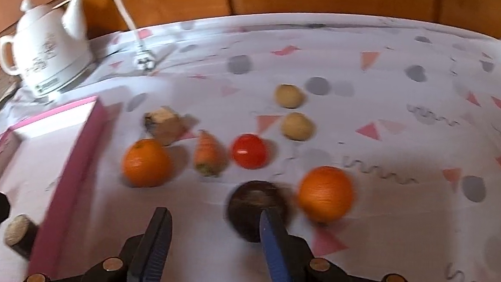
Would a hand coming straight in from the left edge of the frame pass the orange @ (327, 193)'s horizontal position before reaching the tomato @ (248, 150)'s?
no

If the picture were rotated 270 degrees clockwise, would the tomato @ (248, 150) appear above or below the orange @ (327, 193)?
below

